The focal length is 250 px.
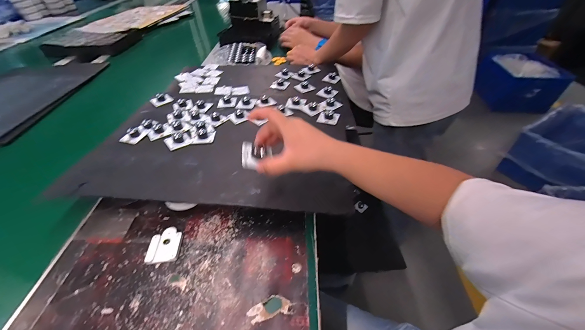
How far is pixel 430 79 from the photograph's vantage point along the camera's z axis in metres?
0.712

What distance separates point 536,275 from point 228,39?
111.6cm

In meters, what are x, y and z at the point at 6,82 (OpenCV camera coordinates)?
(-0.967, -0.278, 0.835)

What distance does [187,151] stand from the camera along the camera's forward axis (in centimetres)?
45.9

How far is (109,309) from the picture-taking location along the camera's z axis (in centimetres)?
31.6

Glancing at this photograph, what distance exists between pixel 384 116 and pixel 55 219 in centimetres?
104.1

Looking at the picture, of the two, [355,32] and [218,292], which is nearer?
[218,292]

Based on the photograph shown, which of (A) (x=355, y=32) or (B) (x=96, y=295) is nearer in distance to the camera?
(B) (x=96, y=295)

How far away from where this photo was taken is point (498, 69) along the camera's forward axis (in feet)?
7.153

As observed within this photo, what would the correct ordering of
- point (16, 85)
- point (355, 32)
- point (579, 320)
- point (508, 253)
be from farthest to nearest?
1. point (16, 85)
2. point (355, 32)
3. point (508, 253)
4. point (579, 320)

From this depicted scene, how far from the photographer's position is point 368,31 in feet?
2.283

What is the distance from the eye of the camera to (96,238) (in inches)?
15.37

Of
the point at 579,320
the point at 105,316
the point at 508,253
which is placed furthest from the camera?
the point at 105,316

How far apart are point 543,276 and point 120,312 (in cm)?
43.7

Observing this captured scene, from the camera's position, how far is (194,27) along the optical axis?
2.025 meters

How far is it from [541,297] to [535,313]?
1.3 cm

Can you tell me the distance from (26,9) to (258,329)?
223.3 centimetres

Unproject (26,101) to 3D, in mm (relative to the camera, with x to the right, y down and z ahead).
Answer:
(-772, -184, 717)

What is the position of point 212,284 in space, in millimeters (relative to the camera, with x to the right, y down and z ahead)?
(-109, 162, 335)

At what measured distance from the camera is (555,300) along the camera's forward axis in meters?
0.170

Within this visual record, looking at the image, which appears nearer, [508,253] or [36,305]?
[508,253]

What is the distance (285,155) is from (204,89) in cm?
46.4

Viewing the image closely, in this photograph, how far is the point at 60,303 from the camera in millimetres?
322
